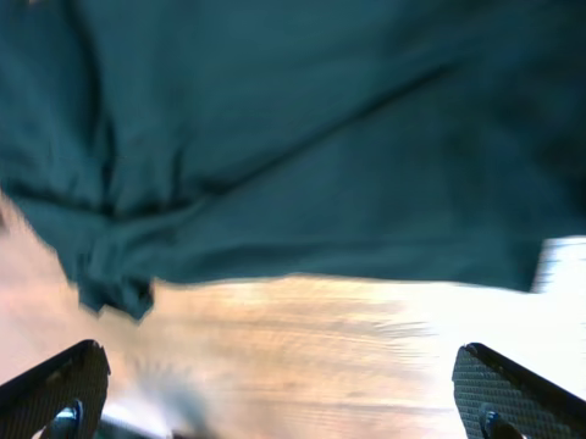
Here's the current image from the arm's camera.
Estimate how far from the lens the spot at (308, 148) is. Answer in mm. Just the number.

231

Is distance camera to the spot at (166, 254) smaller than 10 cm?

No.

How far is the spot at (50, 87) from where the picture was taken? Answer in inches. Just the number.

11.8

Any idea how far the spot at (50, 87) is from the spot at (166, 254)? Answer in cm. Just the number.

16.2

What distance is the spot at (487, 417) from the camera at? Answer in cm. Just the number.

8.3

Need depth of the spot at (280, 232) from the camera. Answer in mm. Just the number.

280

